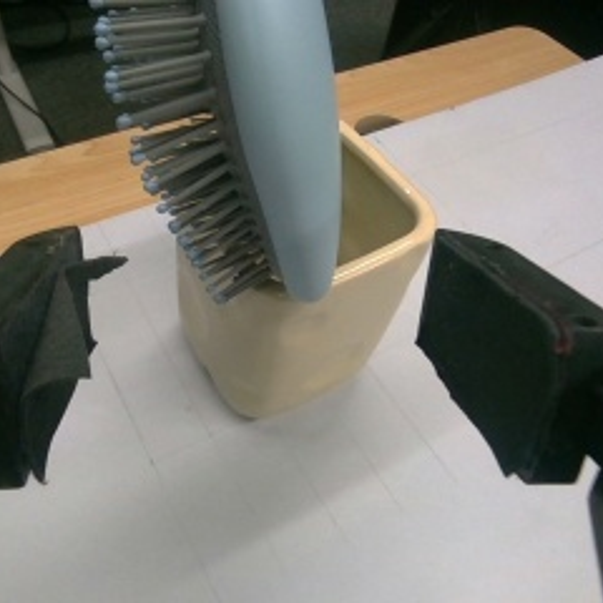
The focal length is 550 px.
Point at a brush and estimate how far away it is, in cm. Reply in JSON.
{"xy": [219, 69], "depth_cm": 10.2}
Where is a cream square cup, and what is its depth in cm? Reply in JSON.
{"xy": [277, 345], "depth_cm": 19.9}
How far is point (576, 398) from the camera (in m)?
0.077
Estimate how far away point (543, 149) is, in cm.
40.2
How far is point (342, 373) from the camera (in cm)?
25.5
